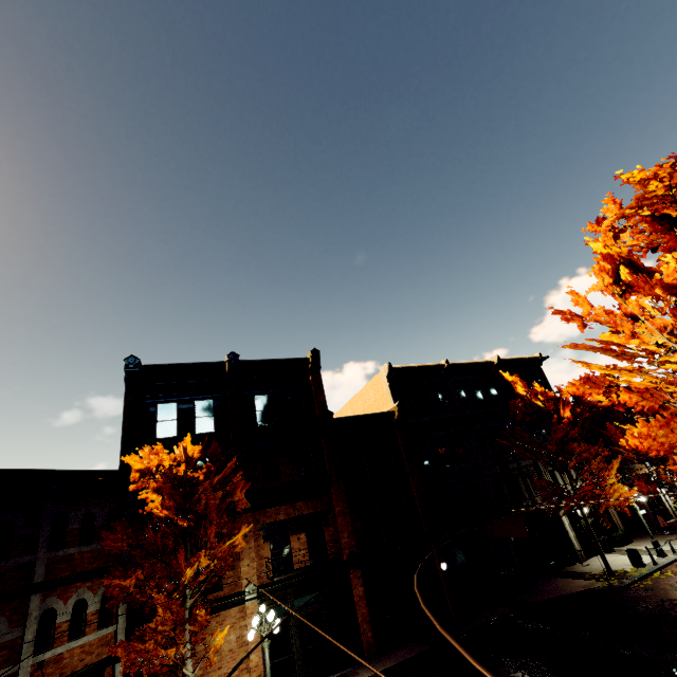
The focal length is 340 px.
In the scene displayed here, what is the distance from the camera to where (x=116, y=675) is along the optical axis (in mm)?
12016

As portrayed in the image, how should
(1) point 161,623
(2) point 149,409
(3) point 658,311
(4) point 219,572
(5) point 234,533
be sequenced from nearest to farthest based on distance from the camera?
(3) point 658,311 → (1) point 161,623 → (4) point 219,572 → (5) point 234,533 → (2) point 149,409

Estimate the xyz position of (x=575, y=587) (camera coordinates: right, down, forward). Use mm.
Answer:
(12540, 13155, 17875)

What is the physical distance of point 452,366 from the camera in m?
25.8

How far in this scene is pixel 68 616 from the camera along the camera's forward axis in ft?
37.8

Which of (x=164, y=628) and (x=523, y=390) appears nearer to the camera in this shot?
(x=164, y=628)

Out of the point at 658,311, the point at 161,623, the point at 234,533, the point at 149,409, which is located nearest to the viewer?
the point at 658,311

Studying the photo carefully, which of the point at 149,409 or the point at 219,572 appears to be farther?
the point at 149,409

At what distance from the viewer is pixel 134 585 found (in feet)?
37.0

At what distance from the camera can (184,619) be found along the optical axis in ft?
36.7

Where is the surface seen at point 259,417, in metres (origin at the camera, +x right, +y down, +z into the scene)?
(-4.47, 4.47, 19.22)

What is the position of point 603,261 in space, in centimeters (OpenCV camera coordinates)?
(615, -178, 786)

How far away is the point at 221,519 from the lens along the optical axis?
1338 cm

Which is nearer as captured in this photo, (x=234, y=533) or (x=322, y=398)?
(x=234, y=533)

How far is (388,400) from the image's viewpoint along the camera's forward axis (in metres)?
23.5

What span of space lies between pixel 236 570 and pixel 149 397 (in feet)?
30.6

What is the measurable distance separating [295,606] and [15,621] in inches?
396

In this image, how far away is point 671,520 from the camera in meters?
26.4

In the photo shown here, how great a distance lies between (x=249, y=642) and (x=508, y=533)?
45.1 ft

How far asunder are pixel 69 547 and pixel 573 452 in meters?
26.1

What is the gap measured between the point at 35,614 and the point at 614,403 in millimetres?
17648

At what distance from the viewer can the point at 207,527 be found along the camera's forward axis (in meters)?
12.0

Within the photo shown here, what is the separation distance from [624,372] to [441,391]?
17.7m
